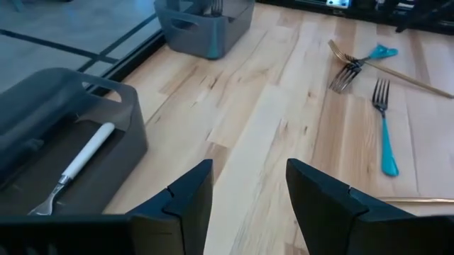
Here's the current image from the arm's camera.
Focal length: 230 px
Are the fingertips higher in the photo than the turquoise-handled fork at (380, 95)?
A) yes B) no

B

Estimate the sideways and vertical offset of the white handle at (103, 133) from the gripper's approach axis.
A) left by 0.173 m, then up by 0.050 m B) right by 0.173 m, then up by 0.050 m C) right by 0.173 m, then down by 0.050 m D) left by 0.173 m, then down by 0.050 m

D

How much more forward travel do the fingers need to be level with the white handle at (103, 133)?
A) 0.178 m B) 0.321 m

A

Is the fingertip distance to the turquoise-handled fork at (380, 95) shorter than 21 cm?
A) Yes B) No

B

